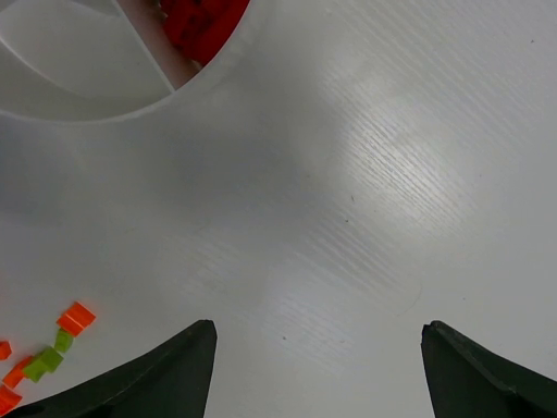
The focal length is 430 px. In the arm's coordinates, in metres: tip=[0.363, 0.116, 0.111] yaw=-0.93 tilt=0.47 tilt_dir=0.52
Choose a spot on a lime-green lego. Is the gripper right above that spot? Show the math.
Lime-green lego: at (64, 340)
Where the gripper would land: (306, 223)
Gap right in the image ≈ -0.160 m
Gap up in the image ≈ -0.074 m
Image right, in the arm's axes = (cos(yaw), sin(yaw)) = (cos(-0.93), sin(-0.93)) = (0.598, -0.802)
Image up, in the arm's axes = (-sin(yaw), cos(yaw)) = (0.802, 0.598)
Move = gap right * image right + gap up * image up = -0.160 * (0.598, -0.802) + (-0.074) * (0.802, 0.598) = (-0.155, 0.084) m
Goal = tip + move = (0.363, 0.116) + (-0.155, 0.084) = (0.208, 0.200) m
Distance to move = sqrt((-0.155)^2 + 0.084^2) = 0.176 m
Lined up (within 0.02 m)? 0.176 >= 0.02, so no
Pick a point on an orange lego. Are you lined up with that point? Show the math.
Orange lego: at (4, 400)
Where the gripper would land: (306, 223)
Gap right in the image ≈ -0.212 m
Gap up in the image ≈ -0.121 m
Image right, in the arm's axes = (cos(yaw), sin(yaw)) = (cos(-0.93), sin(-0.93)) = (0.598, -0.802)
Image up, in the arm's axes = (-sin(yaw), cos(yaw)) = (0.802, 0.598)
Move = gap right * image right + gap up * image up = -0.212 * (0.598, -0.802) + (-0.121) * (0.802, 0.598) = (-0.224, 0.098) m
Goal = tip + move = (0.363, 0.116) + (-0.224, 0.098) = (0.139, 0.214) m
Distance to move = sqrt((-0.224)^2 + 0.098^2) = 0.244 m
Lined up (within 0.02 m)? 0.244 >= 0.02, so no
